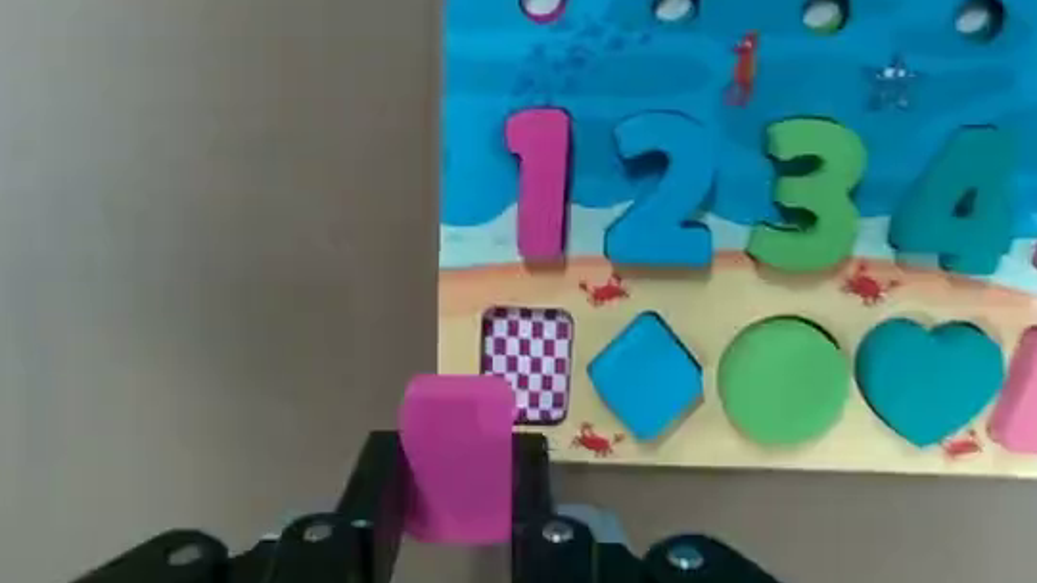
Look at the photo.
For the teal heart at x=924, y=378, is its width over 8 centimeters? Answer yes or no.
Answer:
no
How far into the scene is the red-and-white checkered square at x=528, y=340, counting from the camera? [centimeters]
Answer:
18.7
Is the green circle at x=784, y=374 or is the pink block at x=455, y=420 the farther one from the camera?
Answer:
green circle
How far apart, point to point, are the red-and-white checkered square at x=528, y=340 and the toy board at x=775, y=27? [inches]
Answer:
3.7
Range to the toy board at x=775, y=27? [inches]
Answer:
6.7
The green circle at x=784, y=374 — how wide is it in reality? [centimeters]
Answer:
3.3
